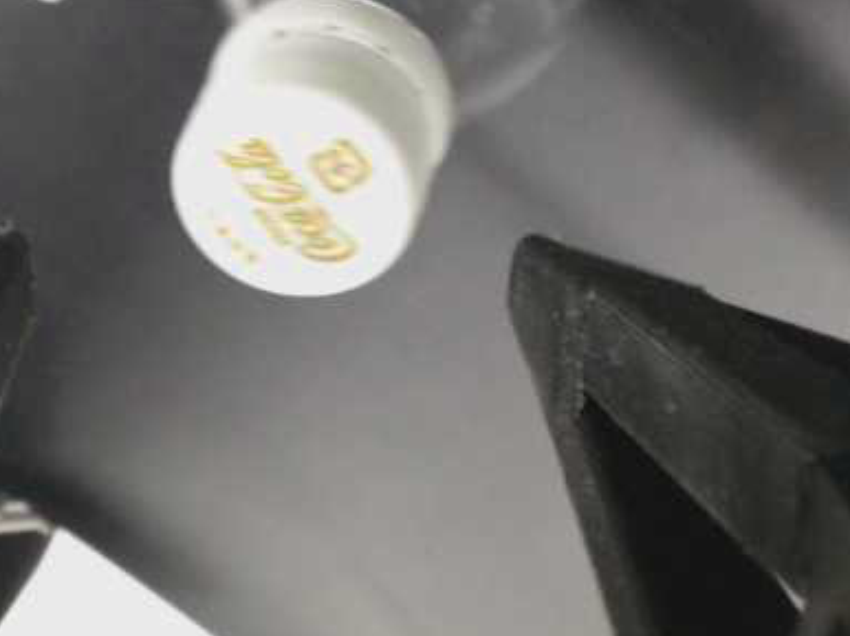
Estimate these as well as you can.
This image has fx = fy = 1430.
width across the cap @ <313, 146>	3.1 cm
